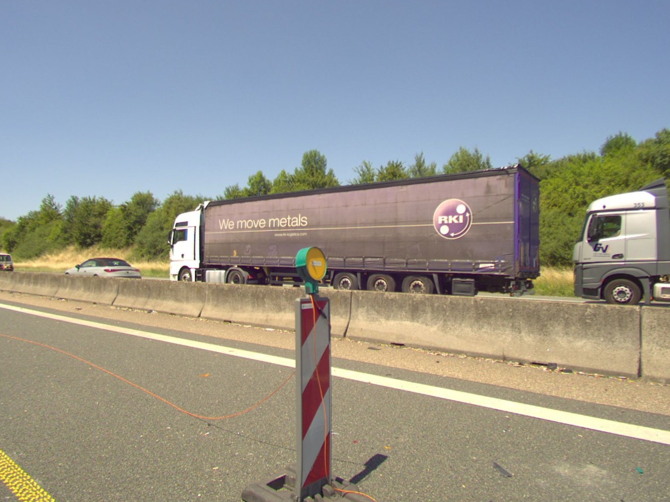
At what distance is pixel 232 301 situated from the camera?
30.9ft

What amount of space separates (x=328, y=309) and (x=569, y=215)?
24.2 feet

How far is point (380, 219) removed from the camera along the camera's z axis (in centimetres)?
1488

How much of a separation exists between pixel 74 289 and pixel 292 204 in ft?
26.6

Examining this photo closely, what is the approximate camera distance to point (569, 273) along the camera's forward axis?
1167 centimetres

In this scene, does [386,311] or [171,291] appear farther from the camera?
[171,291]

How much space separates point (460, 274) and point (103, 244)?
194 ft

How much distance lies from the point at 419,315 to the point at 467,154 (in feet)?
93.6

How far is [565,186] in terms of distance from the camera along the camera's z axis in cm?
1180

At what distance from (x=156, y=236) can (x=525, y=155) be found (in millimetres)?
37936

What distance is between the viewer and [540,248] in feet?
39.6

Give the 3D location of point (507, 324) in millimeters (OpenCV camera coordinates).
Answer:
(2309, 957, 6185)

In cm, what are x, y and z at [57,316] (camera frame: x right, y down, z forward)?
(-686, 158, 1052)

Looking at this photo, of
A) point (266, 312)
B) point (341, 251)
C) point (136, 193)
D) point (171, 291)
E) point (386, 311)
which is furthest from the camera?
point (136, 193)

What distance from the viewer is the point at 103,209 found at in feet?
207

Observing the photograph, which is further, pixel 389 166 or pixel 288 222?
pixel 389 166

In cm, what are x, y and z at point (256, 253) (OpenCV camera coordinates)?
(-326, 10, 1815)

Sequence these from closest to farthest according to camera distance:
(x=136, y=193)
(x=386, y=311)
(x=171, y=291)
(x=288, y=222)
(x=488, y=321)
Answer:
(x=488, y=321)
(x=386, y=311)
(x=171, y=291)
(x=288, y=222)
(x=136, y=193)

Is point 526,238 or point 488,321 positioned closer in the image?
point 488,321

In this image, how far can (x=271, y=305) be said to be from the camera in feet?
28.7

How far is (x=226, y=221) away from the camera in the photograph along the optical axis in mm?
19456

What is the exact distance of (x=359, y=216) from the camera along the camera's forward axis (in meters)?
15.3

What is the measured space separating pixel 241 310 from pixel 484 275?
729 centimetres
